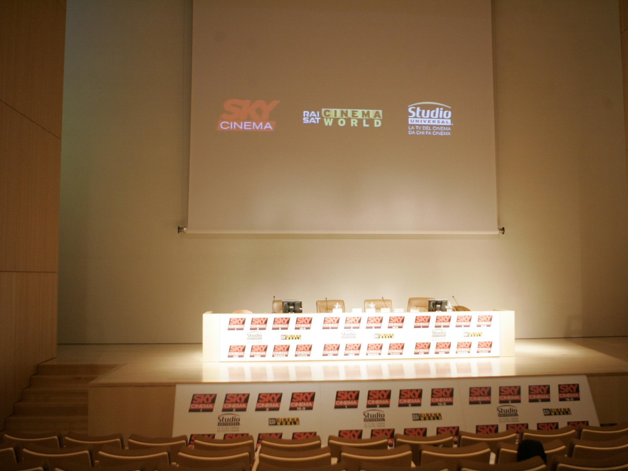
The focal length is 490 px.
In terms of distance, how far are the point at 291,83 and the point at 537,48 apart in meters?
4.49

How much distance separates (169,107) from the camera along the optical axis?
27.3 ft

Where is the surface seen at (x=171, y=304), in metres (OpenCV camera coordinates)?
(-2.36, 1.14, 8.20)

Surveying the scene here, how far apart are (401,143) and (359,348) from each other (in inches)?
150

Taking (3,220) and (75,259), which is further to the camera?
(75,259)

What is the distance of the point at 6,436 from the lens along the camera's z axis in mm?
3208

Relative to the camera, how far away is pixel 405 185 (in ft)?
27.1

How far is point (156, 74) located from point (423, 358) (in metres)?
6.27

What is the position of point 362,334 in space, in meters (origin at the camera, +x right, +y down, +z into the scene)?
(0.60, 1.23, 6.09)

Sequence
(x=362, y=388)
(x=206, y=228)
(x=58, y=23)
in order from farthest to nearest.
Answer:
(x=206, y=228)
(x=58, y=23)
(x=362, y=388)

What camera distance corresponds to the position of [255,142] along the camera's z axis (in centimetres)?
814

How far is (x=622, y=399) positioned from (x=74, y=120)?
864 cm

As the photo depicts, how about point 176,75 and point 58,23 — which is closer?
point 58,23

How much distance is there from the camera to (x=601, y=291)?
28.4 ft

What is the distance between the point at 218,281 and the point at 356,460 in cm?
592

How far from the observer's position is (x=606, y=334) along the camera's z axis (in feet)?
28.3

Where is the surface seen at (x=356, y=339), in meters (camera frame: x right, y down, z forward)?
(0.52, 1.29, 6.09)

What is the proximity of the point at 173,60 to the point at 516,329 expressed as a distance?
745 cm

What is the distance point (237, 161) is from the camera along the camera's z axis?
809 cm

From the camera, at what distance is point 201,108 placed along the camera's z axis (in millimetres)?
8124

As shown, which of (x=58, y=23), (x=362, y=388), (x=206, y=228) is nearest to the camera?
(x=362, y=388)

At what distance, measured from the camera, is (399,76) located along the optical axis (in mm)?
8351

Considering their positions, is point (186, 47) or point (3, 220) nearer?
point (3, 220)
